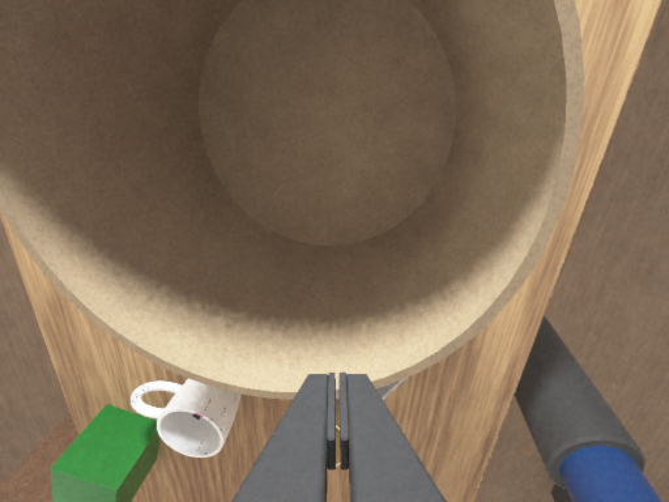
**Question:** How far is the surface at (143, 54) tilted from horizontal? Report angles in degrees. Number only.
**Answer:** 90

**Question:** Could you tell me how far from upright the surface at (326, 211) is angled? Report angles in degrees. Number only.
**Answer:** 90

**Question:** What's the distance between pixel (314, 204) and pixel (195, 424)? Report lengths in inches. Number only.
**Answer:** 11.4

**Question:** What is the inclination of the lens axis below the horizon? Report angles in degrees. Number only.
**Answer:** 64

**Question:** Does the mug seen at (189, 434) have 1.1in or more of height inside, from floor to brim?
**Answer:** Yes.

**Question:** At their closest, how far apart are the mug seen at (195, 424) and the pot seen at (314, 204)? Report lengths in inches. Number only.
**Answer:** 7.0

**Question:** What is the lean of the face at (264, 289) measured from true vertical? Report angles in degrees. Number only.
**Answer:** 0

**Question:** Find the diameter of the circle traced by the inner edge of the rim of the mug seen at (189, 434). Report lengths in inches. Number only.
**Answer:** 2.5

